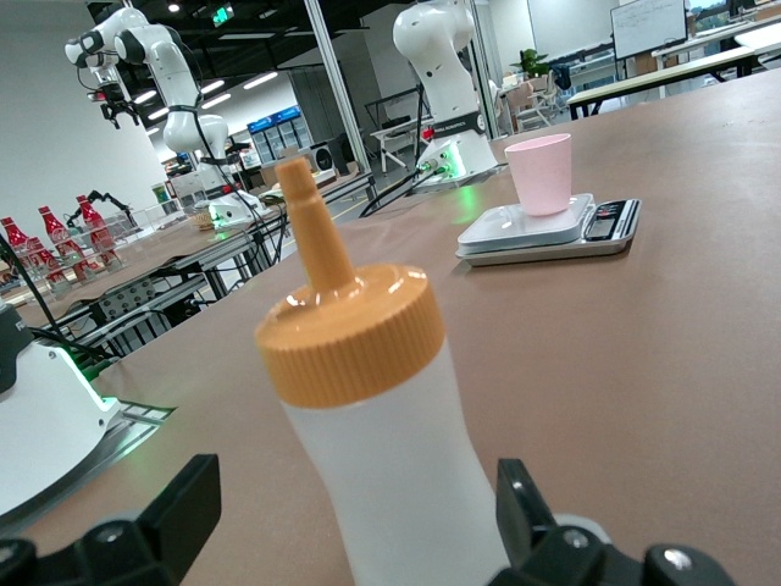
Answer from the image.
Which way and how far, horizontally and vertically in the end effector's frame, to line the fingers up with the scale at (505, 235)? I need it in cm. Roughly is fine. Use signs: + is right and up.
(14, 8)
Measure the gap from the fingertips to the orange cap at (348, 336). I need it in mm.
72
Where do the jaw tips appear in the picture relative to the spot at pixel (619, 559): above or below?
above
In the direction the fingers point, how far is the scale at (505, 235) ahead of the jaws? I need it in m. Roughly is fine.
0.40
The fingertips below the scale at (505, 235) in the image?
yes
